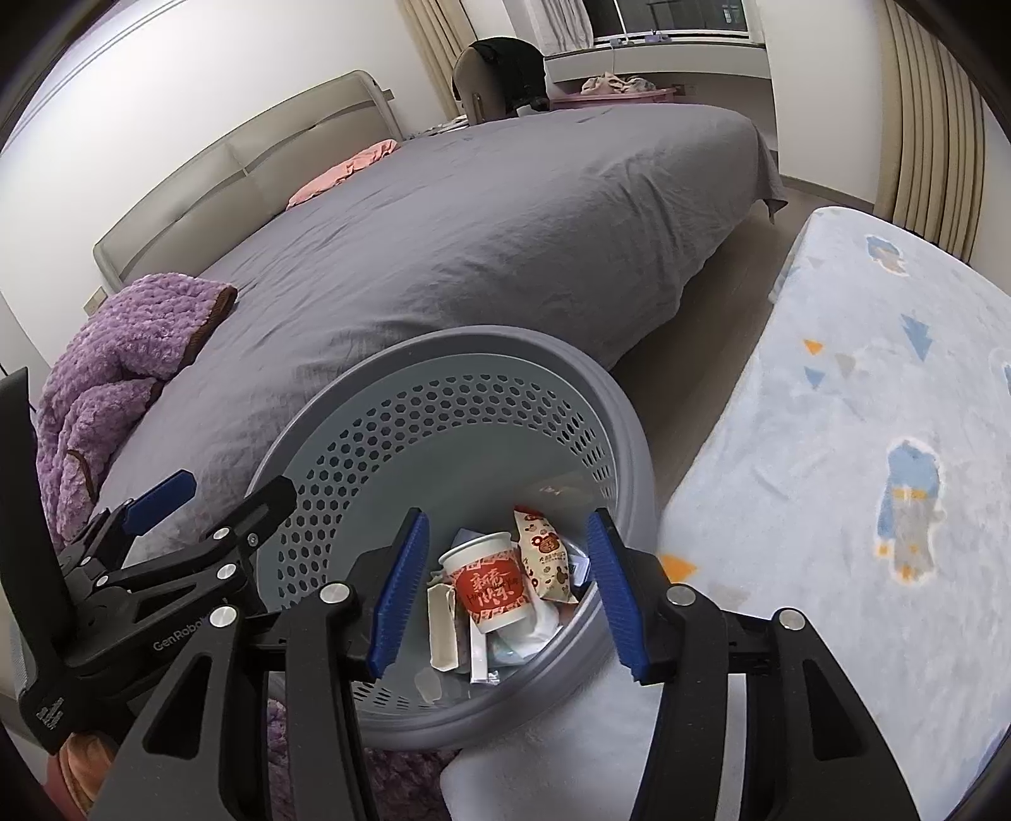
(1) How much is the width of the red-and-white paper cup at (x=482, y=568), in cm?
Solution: 6.3 centimetres
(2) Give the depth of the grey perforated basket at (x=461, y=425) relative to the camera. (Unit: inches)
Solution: 13.0 inches
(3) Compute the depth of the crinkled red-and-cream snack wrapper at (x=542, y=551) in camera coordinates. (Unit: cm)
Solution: 35.1 centimetres
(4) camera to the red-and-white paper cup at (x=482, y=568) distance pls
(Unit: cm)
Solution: 31.9 centimetres
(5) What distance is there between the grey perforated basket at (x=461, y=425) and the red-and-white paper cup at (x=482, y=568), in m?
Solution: 0.124 metres
